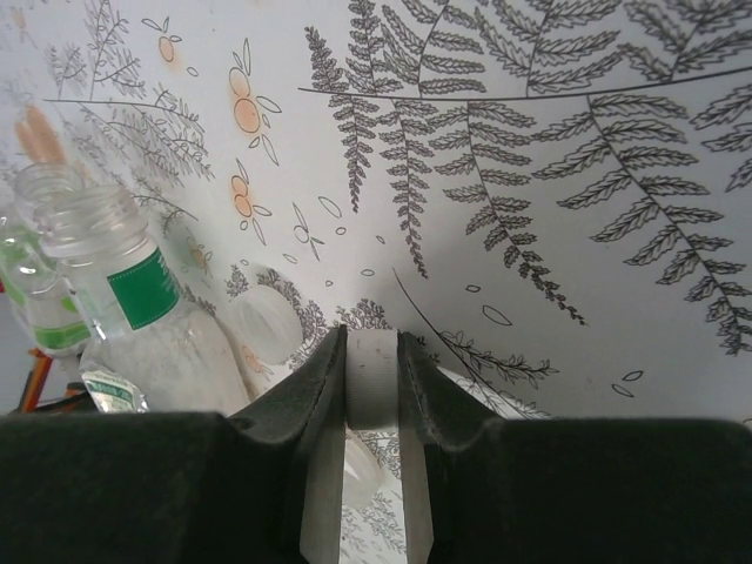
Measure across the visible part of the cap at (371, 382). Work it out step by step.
Physical span ≈ 2.9 cm
Edge pixels: (371, 329), (371, 429)
Span in pixels = 429 − 329 = 100 px
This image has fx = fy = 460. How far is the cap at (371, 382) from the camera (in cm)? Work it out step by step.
Distance = focal length × physical span / span in pixels = 460 × 2.9 / 100 = 13.3 cm
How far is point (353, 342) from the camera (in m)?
0.137
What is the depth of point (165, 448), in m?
0.033
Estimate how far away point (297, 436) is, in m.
0.065
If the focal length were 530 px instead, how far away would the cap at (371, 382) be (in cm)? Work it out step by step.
Distance = focal length × physical span / span in pixels = 530 × 2.9 / 100 = 15.4 cm
